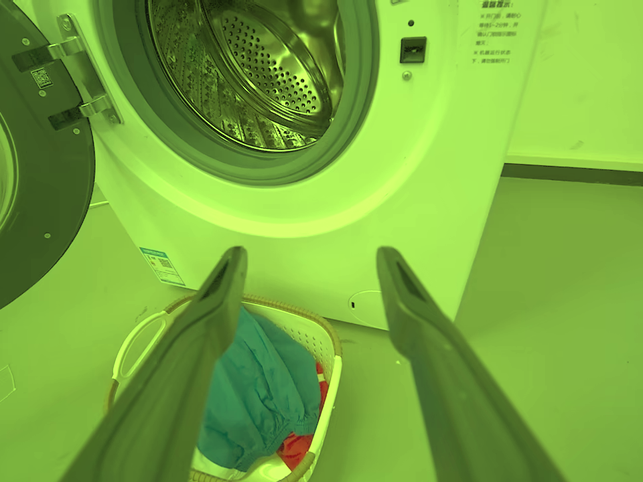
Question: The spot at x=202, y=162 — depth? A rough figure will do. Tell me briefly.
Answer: Close to 469 mm.

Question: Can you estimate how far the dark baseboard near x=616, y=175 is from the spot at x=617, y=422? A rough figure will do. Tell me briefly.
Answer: Approximately 656 mm.

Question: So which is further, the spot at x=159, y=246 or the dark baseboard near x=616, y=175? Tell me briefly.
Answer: That would be the dark baseboard near x=616, y=175.

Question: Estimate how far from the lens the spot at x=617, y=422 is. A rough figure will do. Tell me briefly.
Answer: It's roughly 491 mm from the lens.

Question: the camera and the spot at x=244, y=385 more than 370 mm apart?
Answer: yes

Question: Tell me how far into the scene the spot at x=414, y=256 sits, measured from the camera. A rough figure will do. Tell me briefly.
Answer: 452 mm, roughly.

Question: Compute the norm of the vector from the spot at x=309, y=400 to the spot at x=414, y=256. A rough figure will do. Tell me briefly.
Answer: Looks like 247 mm.

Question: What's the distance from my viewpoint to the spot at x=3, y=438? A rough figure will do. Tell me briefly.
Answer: 534 mm.

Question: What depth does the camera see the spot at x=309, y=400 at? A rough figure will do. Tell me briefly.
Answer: The spot at x=309, y=400 sits about 462 mm away.

